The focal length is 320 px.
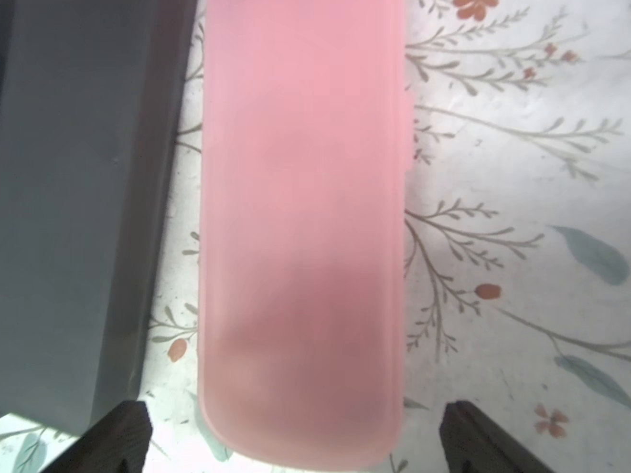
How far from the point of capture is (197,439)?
0.134 meters

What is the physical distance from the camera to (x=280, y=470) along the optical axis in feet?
0.420

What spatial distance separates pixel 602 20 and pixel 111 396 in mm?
224

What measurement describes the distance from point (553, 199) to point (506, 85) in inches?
1.66

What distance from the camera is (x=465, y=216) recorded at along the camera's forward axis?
0.405 feet

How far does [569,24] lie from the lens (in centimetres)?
12.2

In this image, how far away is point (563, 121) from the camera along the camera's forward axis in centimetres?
12.1

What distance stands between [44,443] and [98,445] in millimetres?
117

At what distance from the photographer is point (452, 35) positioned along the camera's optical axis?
128mm

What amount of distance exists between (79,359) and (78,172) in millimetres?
68

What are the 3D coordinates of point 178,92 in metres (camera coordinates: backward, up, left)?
(-0.140, 0.060, 0.062)

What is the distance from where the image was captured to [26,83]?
0.127m

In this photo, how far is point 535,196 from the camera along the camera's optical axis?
12.0 cm

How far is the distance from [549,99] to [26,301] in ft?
0.694

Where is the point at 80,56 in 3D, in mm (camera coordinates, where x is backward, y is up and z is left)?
(-124, 68, 96)

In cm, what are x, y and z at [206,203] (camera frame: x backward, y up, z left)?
(-13.5, 1.3, 4.7)

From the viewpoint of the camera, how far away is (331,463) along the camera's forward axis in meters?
0.119

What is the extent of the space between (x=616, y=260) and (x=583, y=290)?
0.014 meters
